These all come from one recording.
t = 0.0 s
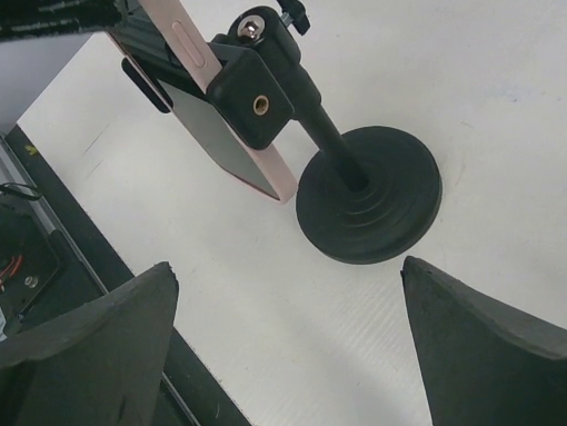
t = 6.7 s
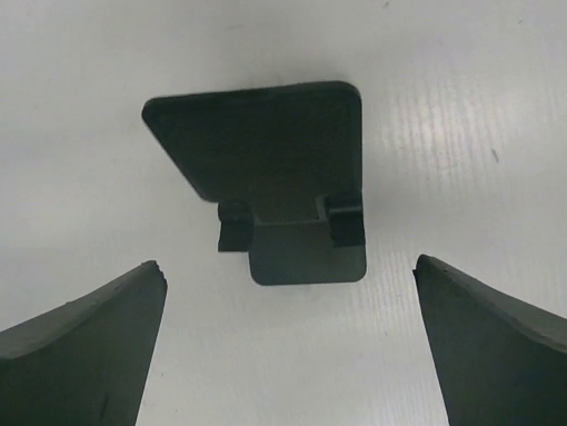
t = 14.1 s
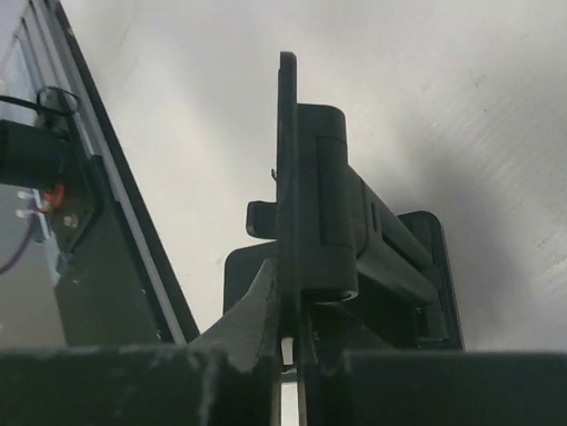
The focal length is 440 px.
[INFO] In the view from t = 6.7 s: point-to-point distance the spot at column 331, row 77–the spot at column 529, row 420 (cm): 20.2
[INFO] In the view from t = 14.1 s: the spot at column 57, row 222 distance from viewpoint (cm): 45.2
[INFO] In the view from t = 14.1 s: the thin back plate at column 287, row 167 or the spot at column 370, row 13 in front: thin back plate at column 287, row 167
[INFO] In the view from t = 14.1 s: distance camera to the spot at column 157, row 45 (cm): 38.5
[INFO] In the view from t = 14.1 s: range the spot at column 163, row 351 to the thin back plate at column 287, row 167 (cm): 6.7
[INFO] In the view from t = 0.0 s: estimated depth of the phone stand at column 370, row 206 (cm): 31.1
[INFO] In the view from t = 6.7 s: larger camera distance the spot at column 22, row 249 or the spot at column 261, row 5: spot at column 22, row 249
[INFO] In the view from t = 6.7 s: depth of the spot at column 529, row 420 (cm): 7.7
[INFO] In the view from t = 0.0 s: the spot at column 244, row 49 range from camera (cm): 16.5
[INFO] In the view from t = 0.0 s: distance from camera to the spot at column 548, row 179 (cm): 27.6
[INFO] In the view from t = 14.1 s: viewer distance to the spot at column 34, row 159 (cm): 42.2
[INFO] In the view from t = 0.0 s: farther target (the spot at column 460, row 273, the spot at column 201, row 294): spot at column 201, row 294
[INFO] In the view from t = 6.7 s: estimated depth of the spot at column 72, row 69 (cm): 26.6
